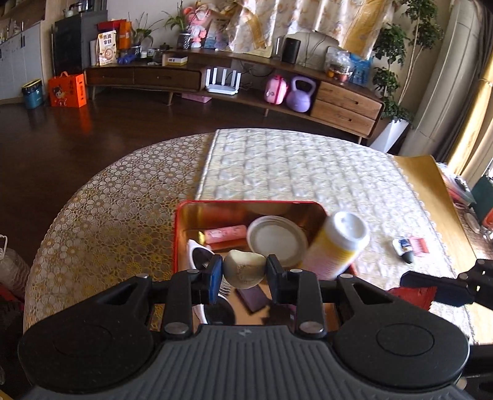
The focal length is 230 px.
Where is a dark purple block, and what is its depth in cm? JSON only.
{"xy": [254, 298], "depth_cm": 22.9}
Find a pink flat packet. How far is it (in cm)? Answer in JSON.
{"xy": [226, 233], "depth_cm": 27.6}
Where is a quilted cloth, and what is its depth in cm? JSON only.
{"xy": [293, 166], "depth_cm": 44.7}
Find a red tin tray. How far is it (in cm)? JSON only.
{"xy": [246, 203], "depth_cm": 26.8}
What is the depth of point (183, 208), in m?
0.249
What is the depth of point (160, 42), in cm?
152.5
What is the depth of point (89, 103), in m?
1.605
